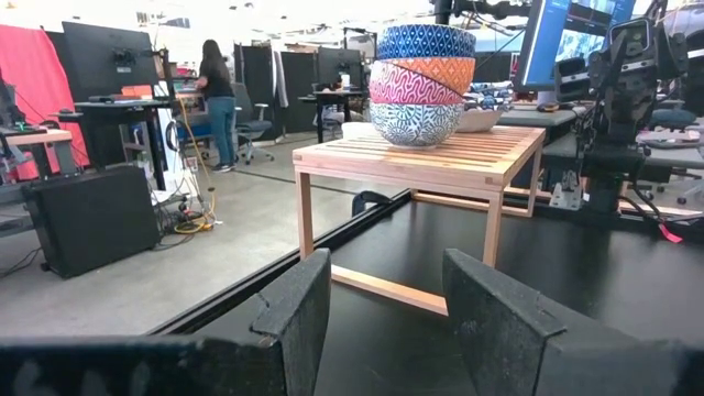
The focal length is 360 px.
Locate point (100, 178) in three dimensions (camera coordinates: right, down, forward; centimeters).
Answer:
(-161.8, -14.8, 224.4)

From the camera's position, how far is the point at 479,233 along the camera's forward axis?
24.08 inches

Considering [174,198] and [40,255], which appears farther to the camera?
[174,198]

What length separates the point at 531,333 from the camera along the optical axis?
6.1 centimetres

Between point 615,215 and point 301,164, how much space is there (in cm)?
56.7

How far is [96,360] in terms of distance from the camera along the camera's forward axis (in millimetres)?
36

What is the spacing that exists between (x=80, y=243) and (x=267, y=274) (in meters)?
2.405

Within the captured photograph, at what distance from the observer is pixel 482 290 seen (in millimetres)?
79

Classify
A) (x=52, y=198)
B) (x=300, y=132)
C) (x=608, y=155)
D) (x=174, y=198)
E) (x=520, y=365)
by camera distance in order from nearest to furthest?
(x=520, y=365) → (x=608, y=155) → (x=52, y=198) → (x=174, y=198) → (x=300, y=132)

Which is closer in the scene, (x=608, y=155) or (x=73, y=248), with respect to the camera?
(x=608, y=155)

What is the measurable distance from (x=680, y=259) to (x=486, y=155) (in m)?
0.361

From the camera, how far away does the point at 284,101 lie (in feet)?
17.362

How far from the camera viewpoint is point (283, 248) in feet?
8.579

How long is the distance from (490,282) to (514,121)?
1.124 m

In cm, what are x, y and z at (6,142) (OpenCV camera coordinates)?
(-199.3, -34.0, 201.6)

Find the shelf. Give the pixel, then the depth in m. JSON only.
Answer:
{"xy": [428, 160], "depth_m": 0.380}

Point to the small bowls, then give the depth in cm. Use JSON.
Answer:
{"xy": [424, 85], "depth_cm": 39.1}

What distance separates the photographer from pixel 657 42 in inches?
16.62

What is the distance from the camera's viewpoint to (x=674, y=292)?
429mm

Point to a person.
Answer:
[216,99]
